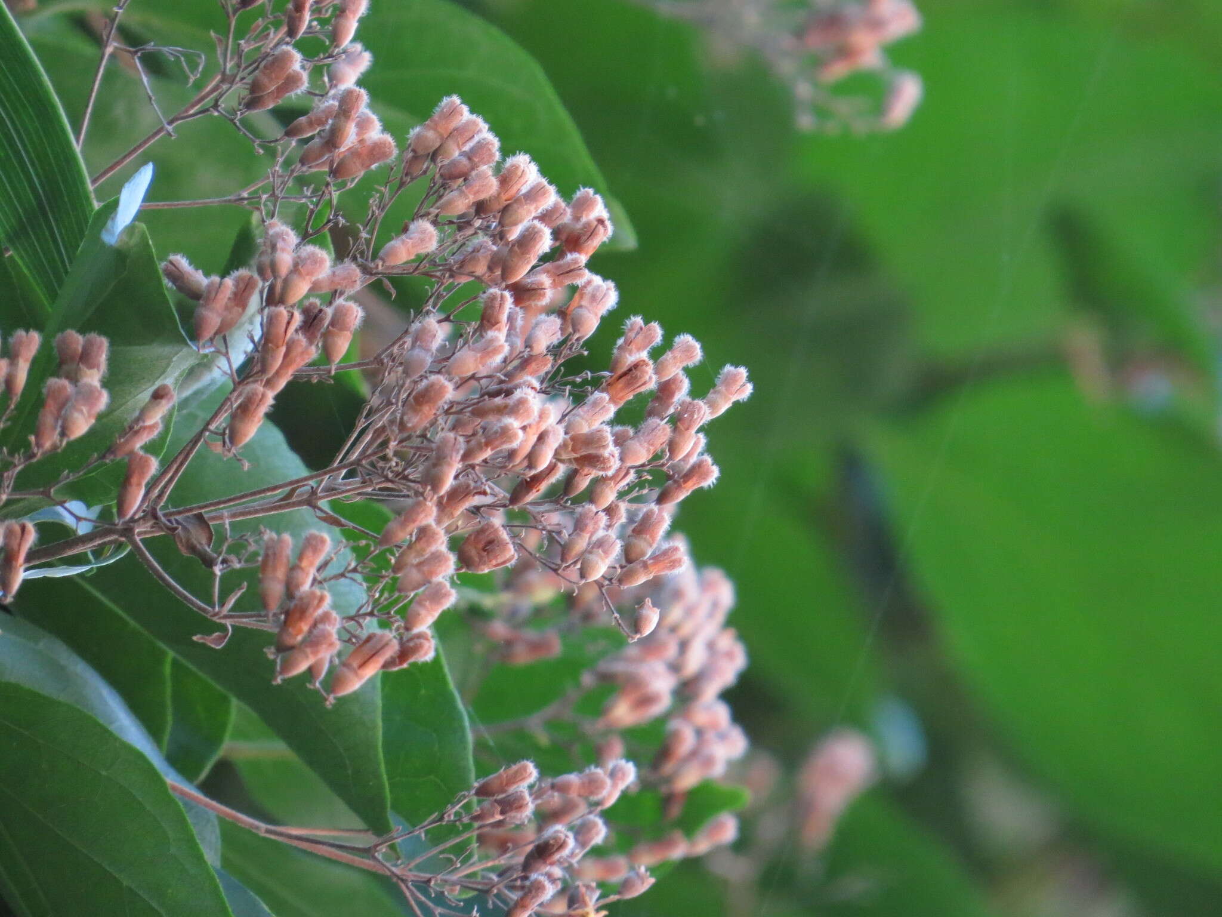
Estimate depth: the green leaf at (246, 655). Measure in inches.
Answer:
8.1
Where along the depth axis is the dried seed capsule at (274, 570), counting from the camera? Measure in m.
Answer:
0.187
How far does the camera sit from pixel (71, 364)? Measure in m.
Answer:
0.181
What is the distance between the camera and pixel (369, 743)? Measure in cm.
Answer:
20.0
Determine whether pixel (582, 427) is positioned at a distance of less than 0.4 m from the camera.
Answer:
Yes.
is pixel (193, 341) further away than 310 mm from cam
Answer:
No.
